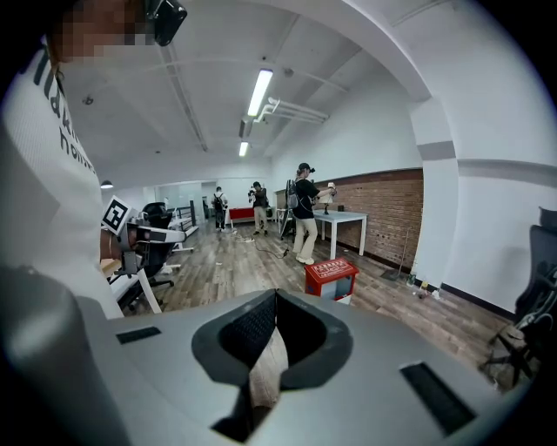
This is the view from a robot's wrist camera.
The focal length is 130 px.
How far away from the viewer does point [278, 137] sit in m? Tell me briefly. Close to 3.81 metres.
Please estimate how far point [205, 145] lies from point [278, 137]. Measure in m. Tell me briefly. Roughly 2.87 metres in a straight line.
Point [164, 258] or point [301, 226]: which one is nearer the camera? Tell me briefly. The nearer one is point [164, 258].
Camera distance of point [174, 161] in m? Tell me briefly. Depth: 4.30 metres.
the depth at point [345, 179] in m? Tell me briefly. Looks like 2.35 metres.
